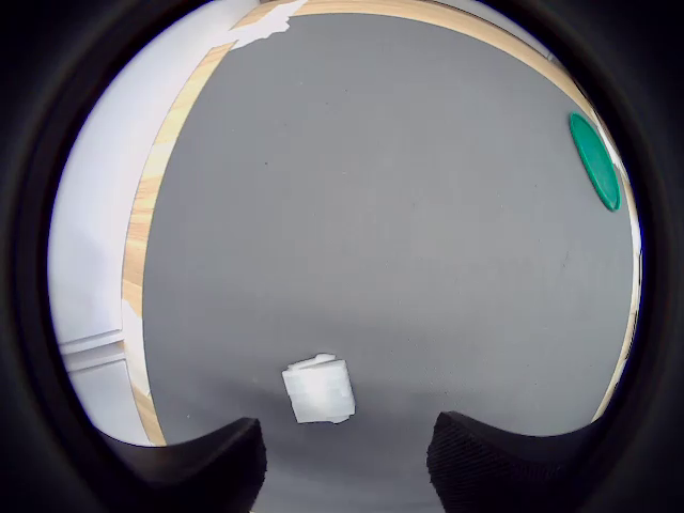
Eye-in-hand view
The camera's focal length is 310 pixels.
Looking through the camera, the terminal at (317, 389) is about 11.0 cm away.
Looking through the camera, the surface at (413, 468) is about 11.3 cm away.
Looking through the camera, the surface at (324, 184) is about 12.4 cm away.
